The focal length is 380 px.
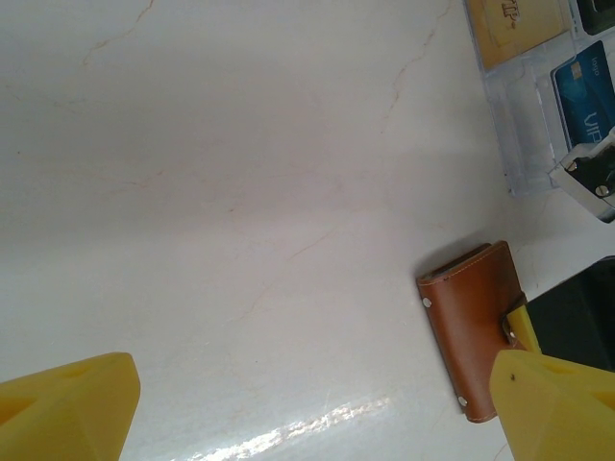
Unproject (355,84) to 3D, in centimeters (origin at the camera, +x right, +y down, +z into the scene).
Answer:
(3.2, -9.8, 25.3)

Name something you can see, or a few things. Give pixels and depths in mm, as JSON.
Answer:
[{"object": "blue credit card", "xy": [584, 95], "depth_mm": 264}]

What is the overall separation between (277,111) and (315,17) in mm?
72

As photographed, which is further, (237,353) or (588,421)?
(237,353)

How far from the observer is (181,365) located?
0.197 m

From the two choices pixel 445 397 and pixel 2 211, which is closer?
pixel 2 211

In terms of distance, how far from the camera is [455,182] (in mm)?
280

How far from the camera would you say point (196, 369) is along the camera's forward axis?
20.0 cm

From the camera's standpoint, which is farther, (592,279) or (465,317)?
(465,317)

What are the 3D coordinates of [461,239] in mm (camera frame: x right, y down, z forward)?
(113, 7, 277)

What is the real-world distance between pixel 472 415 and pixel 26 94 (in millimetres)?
321

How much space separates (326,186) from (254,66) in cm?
8.4

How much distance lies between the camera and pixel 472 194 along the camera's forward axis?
285 mm

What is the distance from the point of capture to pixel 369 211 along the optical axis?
249 millimetres

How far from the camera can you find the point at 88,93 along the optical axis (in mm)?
191

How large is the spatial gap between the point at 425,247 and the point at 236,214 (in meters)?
0.133

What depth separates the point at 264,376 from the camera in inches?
8.41

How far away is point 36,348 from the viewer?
174mm
